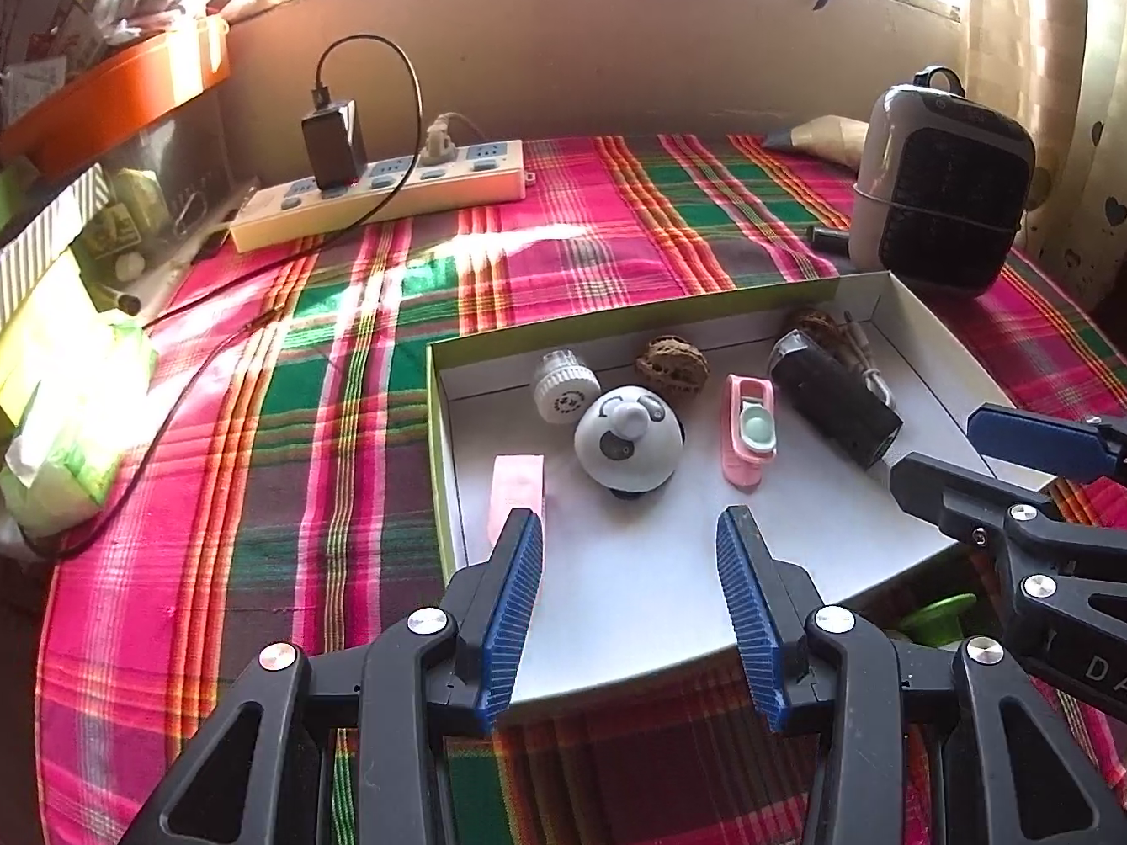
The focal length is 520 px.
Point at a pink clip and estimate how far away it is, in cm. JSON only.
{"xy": [746, 406], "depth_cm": 20.3}
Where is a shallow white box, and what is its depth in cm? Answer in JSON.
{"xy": [629, 597], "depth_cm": 16.8}
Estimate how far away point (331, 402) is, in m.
0.225
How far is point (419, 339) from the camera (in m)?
0.256
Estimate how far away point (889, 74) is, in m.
0.508
